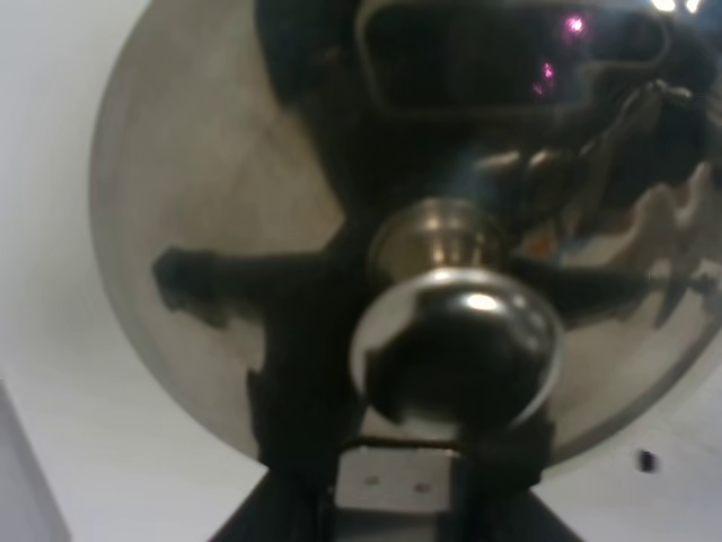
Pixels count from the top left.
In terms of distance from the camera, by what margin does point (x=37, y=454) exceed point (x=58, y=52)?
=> 6.4 cm
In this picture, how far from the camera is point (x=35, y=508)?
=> 36.1 cm
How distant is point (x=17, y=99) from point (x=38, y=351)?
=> 11.8 cm
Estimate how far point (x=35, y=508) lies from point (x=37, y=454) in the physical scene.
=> 3.3 cm
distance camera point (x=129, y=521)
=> 34.6 cm
